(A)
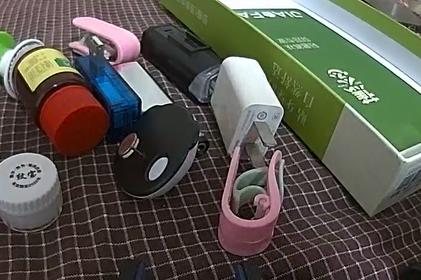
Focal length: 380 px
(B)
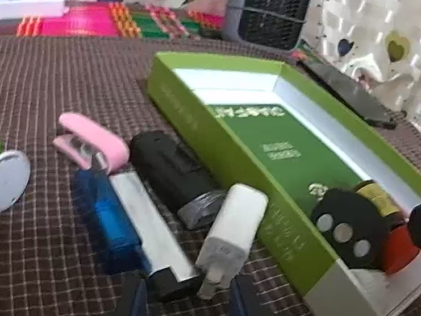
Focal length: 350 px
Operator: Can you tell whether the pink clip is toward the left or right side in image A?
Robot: Left.
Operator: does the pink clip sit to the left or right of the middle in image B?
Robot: Left.
